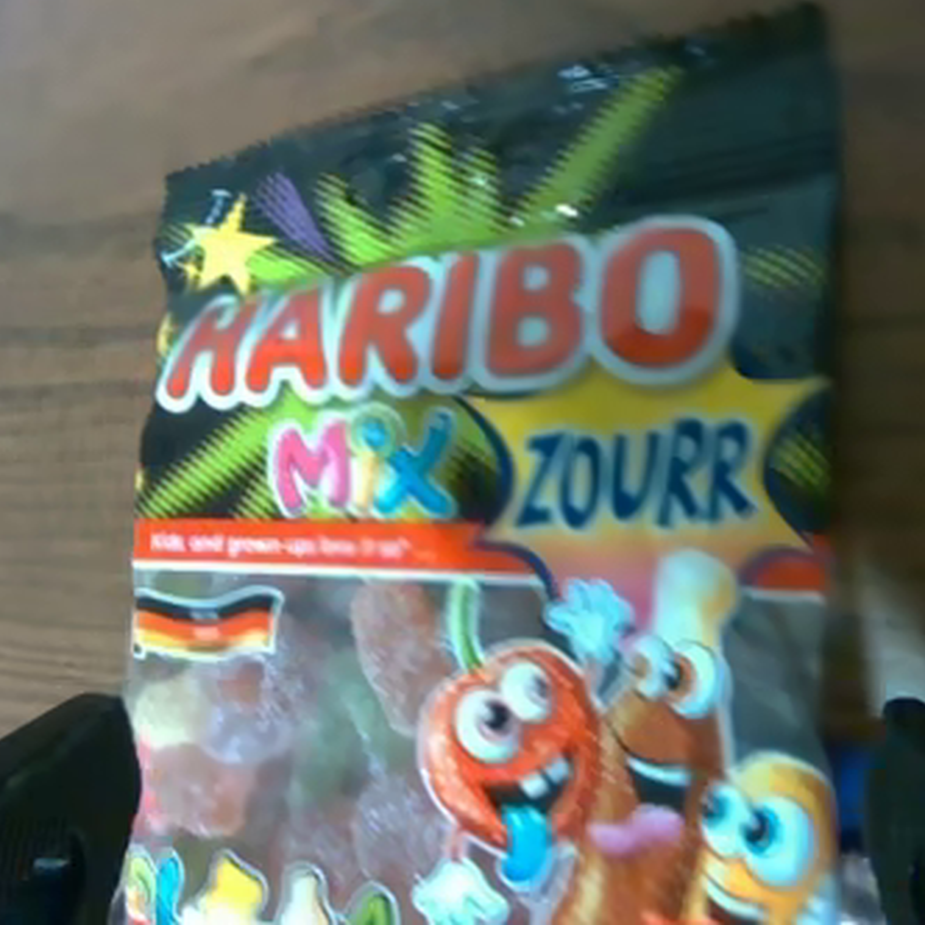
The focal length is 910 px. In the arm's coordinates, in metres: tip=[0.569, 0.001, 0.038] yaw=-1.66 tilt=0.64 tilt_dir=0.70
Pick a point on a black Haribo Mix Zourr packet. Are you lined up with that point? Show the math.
Black Haribo Mix Zourr packet: pixel (486, 480)
Going straight down, the gripper lands at: (564, 687)
Gap right in the picture: about -0.013 m
Gap up in the picture: about 0.026 m
Picture right, in the arm's axes = (cos(yaw), sin(yaw)) = (cos(-1.66), sin(-1.66)) = (-0.089, -0.996)
Picture up, in the arm's axes = (-sin(yaw), cos(yaw)) = (0.996, -0.089)
Move = gap right * picture right + gap up * picture up = -0.013 * (-0.089, -0.996) + 0.026 * (0.996, -0.089) = (0.027, 0.011) m
Target = tip + move = (0.569, 0.001) + (0.027, 0.011) = (0.596, 0.012) m
Length of the move = sqrt(0.027^2 + 0.011^2) = 0.029 m
Lined up (within 0.02 m)? 0.029 >= 0.02, so no
